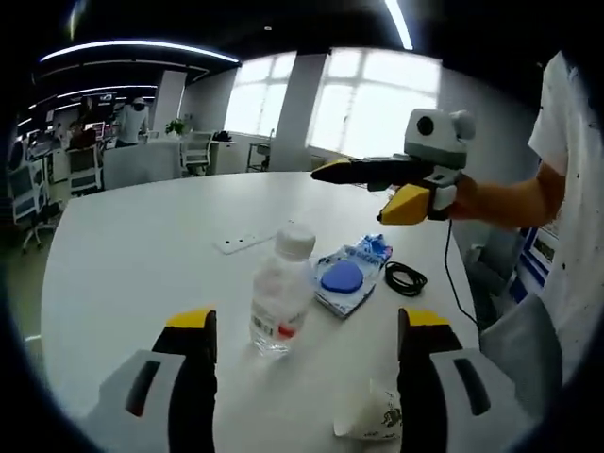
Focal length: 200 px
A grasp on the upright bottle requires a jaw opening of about 6 centimeters.
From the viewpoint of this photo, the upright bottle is 16 centimeters away.
